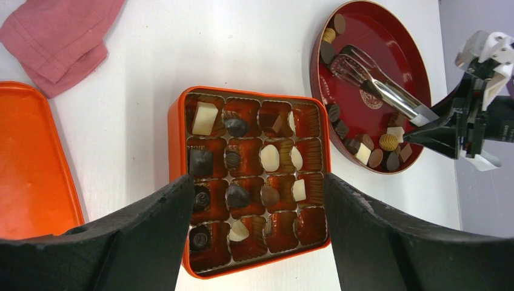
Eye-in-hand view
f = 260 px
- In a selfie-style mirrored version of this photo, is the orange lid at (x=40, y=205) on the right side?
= yes
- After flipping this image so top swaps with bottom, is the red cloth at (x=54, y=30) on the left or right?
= left
